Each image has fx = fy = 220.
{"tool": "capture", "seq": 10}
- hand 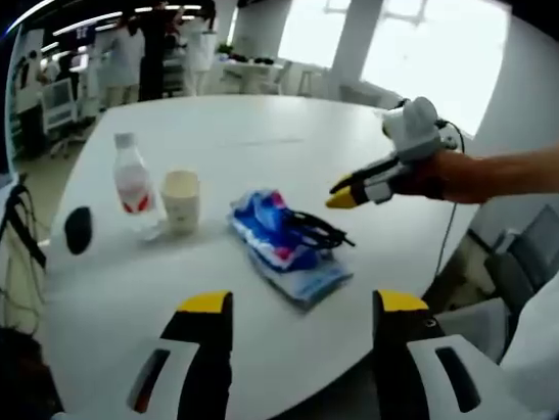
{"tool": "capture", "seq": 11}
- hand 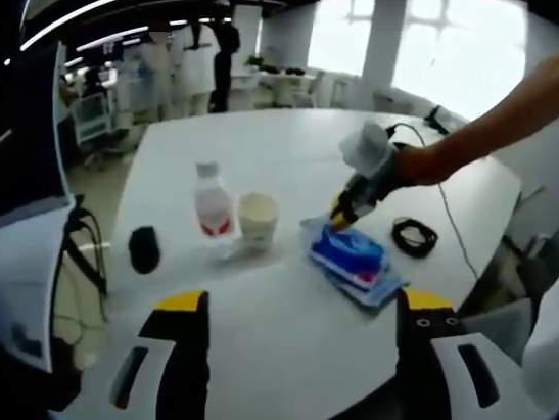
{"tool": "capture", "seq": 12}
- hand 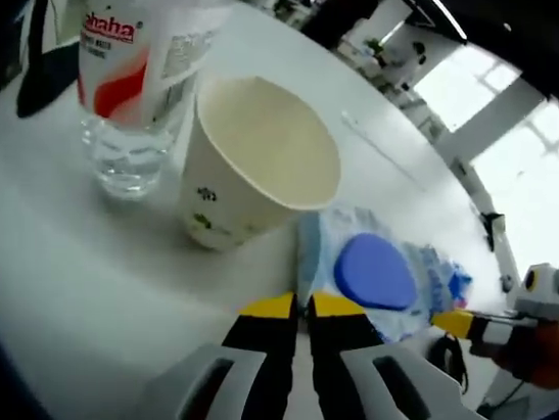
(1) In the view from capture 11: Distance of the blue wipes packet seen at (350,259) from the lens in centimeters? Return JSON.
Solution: {"answer_cm": 34.2}
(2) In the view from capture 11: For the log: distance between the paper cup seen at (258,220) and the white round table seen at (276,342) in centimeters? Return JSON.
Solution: {"answer_cm": 18.2}
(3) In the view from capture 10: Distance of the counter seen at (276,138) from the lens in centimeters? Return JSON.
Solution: {"answer_cm": 67.3}
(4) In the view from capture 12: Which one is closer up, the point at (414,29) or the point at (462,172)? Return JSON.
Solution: {"answer": "point at (462,172)"}
